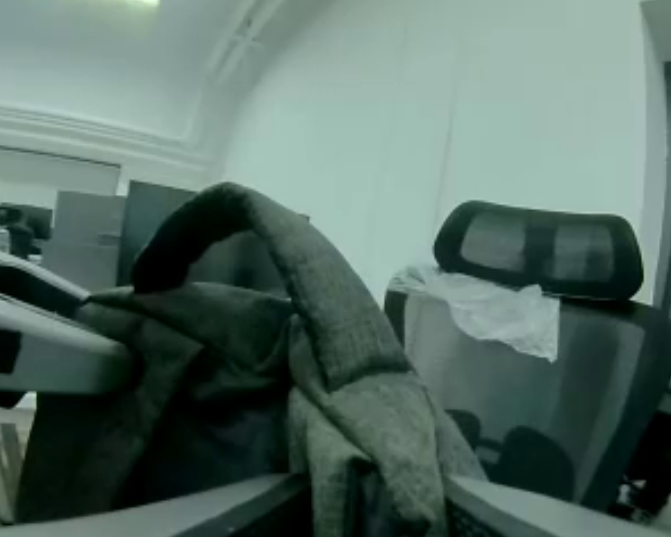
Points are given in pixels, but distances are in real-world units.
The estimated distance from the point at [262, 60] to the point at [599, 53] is 127.5 inches.
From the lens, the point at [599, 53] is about 23.2 inches away.
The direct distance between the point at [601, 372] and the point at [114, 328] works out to 23.3 inches.
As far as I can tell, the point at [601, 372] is 16.5 inches from the camera.
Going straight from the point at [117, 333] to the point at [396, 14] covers 66.6 inches.
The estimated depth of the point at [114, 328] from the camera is 6.0 inches.
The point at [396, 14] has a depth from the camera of 52.9 inches.
